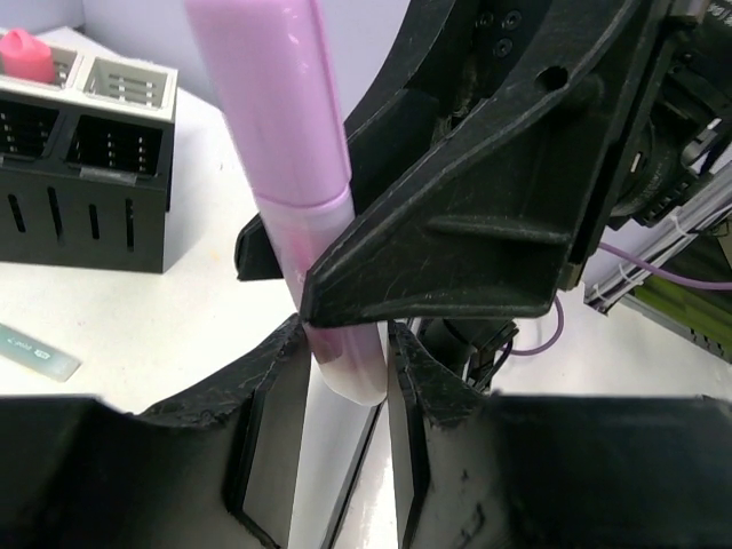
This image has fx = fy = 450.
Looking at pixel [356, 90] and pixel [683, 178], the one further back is pixel [356, 90].
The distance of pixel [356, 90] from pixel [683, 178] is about 55.8 cm.
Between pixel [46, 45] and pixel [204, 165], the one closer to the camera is pixel [46, 45].
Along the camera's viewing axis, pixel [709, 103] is 16.6 cm out.
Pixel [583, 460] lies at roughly 3.2 cm from the camera.
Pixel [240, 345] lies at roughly 48.6 cm from the camera.
